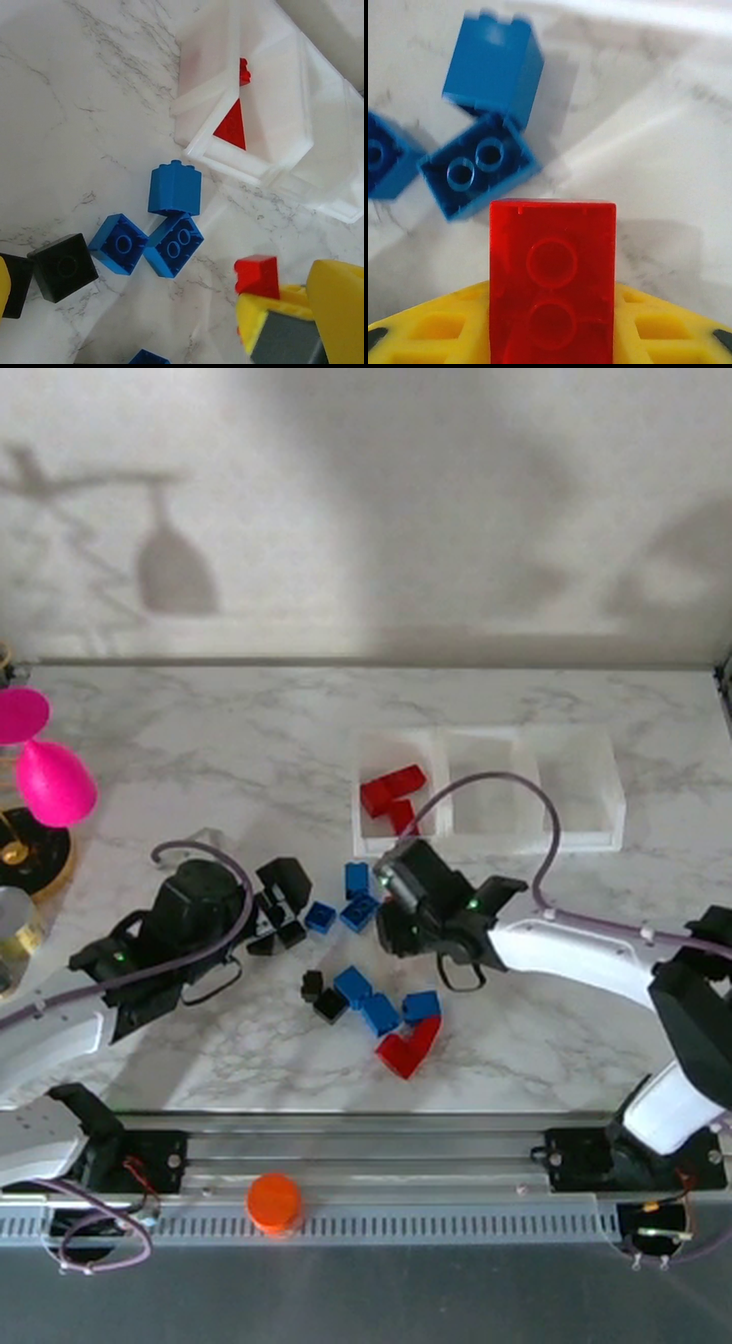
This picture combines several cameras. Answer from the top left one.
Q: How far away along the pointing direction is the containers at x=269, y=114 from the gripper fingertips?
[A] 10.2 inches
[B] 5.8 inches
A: A
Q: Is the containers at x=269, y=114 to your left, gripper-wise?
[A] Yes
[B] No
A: B
